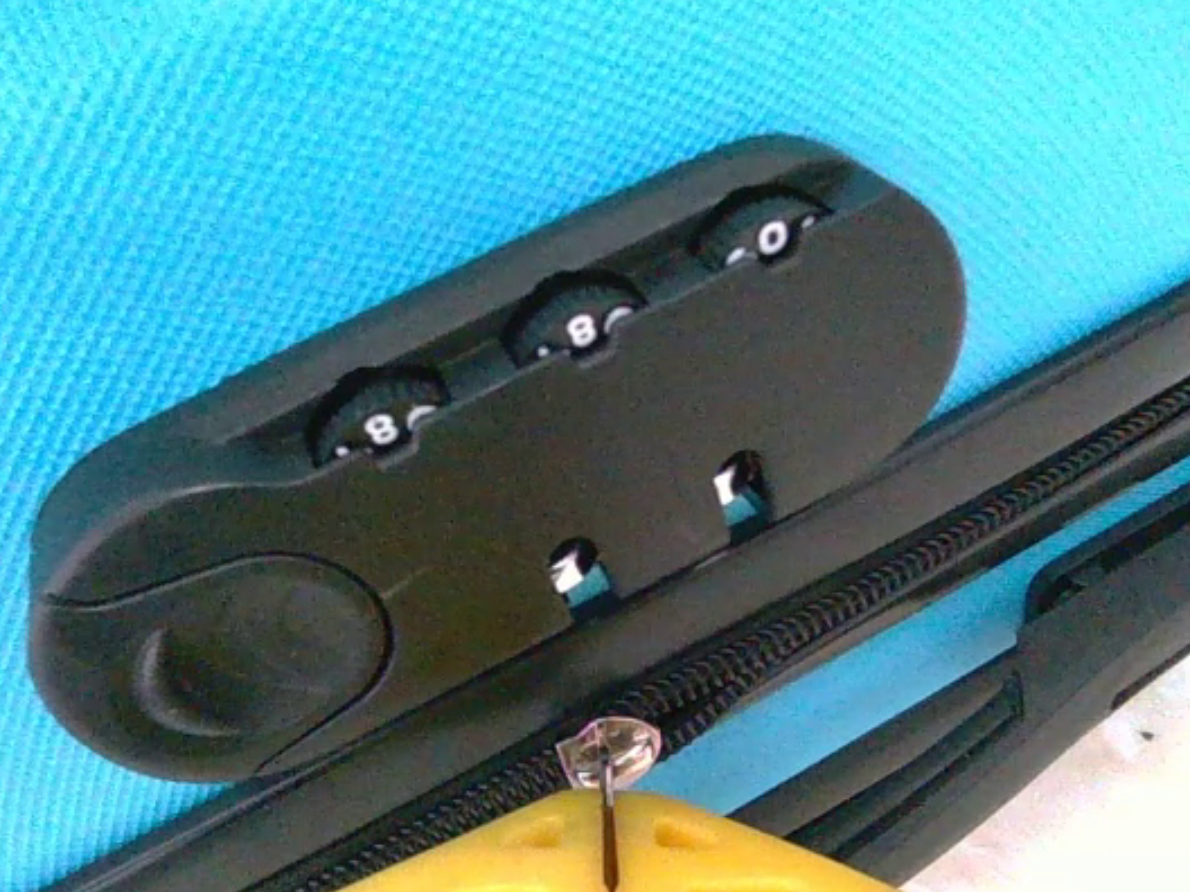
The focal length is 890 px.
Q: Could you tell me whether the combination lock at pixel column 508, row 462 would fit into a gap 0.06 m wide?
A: yes
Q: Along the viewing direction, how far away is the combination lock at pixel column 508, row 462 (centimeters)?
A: 6.9
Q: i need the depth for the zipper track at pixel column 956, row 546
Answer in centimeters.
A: 10.4
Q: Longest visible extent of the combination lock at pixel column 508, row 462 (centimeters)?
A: 8.0
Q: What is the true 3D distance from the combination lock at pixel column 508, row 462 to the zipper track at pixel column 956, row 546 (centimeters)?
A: 6.0
